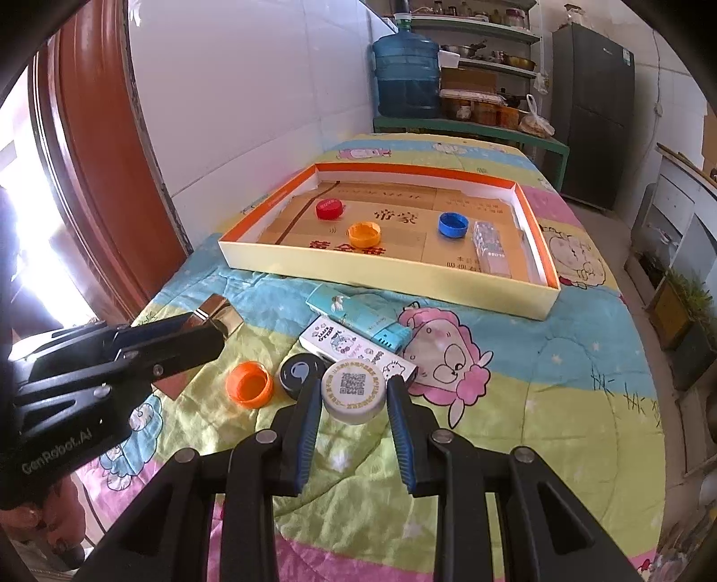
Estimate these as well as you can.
Depth of the orange cap at 249,384 from the viewer, in inches? Roughly is fine.
7
What is the distance between the camera and the spot at pixel 198,151, in inches? Roughly is fine.
10
Report the depth value at the white printed carton at 359,349. Give it in inches. Roughly is fine.
7
Report the depth value at the QR code at 354,389. Give it in inches. Roughly is fine.
5
